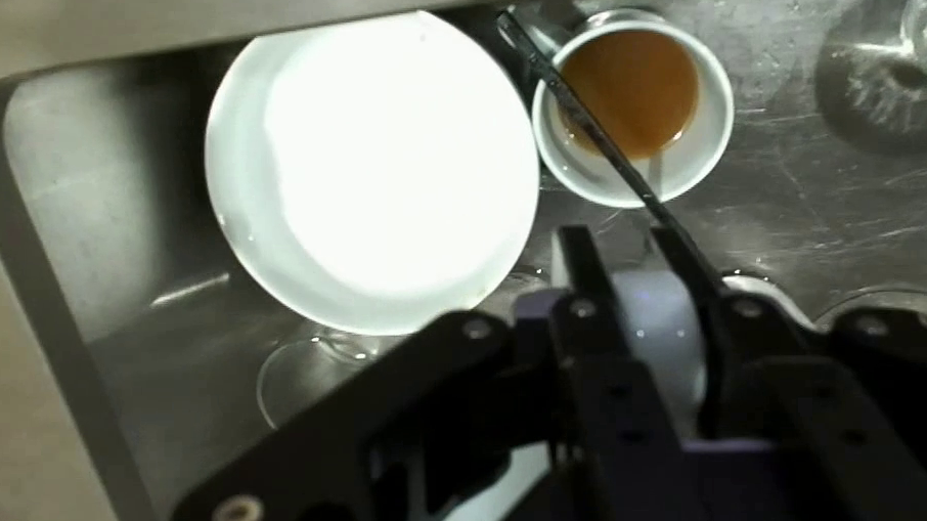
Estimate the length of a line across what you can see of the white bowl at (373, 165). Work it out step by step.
True size ≈ 15.9 cm
Edges: (211, 203), (534, 152)
Size in the image = √((534 - 211)² + (203 - 152)²) = 327 px
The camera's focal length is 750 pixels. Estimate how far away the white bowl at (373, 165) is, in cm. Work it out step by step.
Distance from the camera = focal length × true size / size in the image = 750 × 15.9 / 327 = 36.5 cm
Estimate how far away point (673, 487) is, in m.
0.08
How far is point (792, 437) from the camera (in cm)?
9.1
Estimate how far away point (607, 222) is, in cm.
43.2
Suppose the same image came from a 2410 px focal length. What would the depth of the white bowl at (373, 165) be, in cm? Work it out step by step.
Distance from the camera = focal length × true size / size in the image = 2410 × 15.9 / 327 = 117.2 cm
